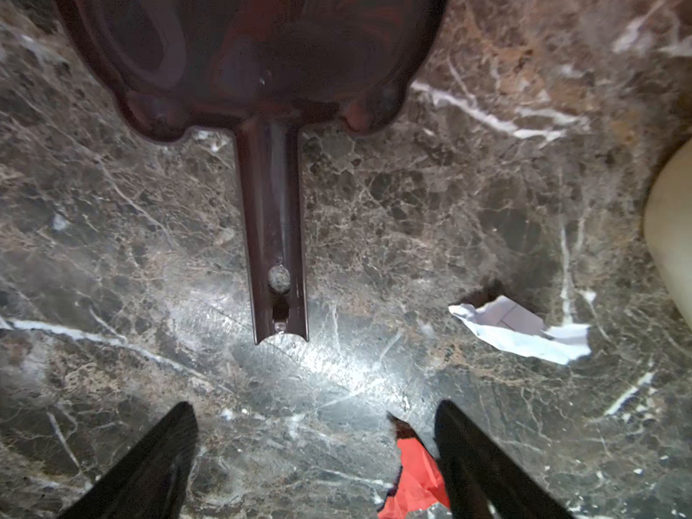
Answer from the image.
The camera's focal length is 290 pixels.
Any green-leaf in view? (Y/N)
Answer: N
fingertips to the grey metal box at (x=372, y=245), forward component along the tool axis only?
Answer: not in frame
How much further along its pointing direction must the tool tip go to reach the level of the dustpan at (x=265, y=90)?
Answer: approx. 0.091 metres
